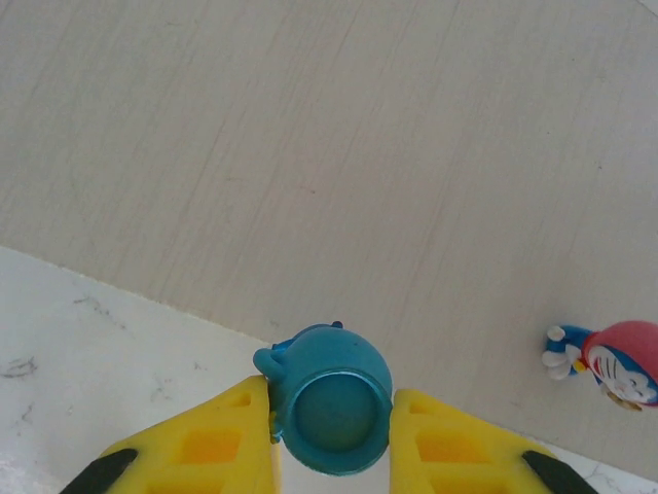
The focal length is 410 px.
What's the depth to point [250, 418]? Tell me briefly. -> Roughly 0.073m from the viewpoint.
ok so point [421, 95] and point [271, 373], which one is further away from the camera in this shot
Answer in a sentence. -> It's point [421, 95].
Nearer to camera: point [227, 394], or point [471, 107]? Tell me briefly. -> Going with point [227, 394].
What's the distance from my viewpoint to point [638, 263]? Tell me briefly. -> Approximately 0.180m.
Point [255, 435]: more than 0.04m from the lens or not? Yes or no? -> Yes.
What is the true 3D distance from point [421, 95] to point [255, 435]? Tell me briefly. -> Close to 0.130m.
